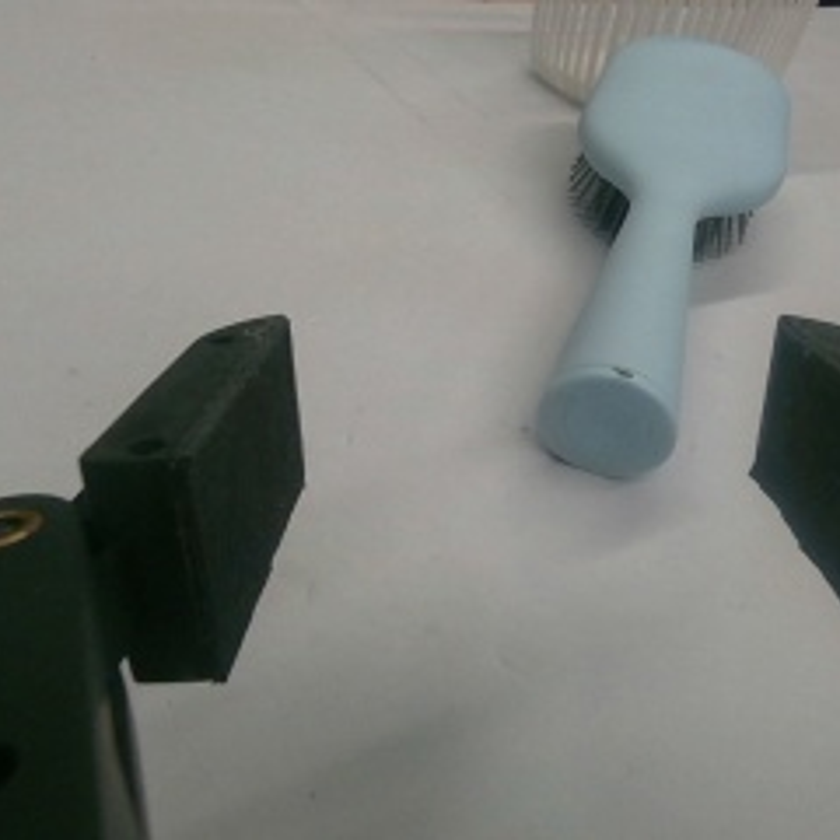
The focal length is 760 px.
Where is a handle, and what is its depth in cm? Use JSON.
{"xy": [607, 411], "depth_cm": 16.3}
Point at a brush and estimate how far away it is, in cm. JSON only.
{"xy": [684, 120], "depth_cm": 25.1}
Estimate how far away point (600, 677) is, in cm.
14.0
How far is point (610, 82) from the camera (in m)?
0.266
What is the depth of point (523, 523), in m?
0.163
